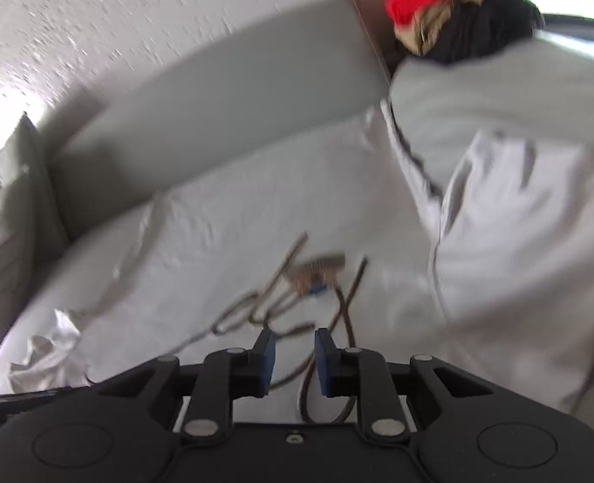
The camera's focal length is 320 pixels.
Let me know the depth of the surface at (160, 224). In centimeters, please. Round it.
51 centimeters.
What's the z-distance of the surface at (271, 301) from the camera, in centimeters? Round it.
26 centimeters.
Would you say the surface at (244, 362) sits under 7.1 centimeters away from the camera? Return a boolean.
False
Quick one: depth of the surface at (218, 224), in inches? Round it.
16 inches.
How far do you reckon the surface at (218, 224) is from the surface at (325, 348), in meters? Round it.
0.33 meters.
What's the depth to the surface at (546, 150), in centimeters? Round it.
19 centimeters.
